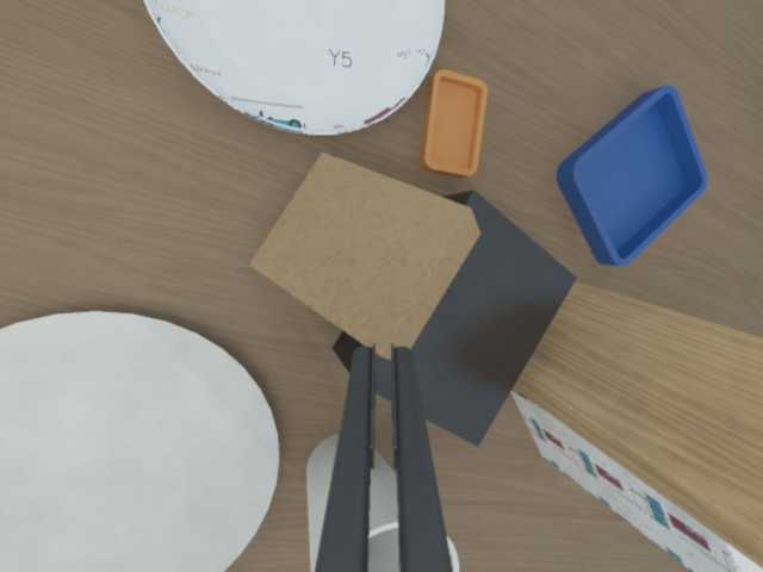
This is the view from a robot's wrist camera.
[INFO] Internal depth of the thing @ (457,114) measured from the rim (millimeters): 8 mm
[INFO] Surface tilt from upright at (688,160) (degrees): 1°
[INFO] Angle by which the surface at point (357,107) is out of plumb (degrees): 64°
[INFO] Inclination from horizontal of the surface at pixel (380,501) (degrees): 84°
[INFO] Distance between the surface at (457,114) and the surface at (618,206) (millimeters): 185 mm
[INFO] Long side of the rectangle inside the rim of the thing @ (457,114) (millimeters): 61 mm
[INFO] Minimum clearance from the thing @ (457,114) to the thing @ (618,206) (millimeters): 86 mm
